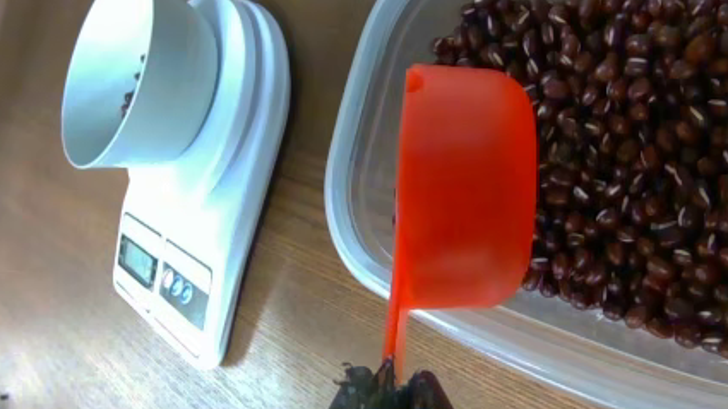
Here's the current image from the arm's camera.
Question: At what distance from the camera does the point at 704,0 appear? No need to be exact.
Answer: 14 cm

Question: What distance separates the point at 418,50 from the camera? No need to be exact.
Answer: 19 cm

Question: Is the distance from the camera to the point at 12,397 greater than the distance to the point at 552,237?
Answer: Yes

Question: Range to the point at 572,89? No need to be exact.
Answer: 16 cm

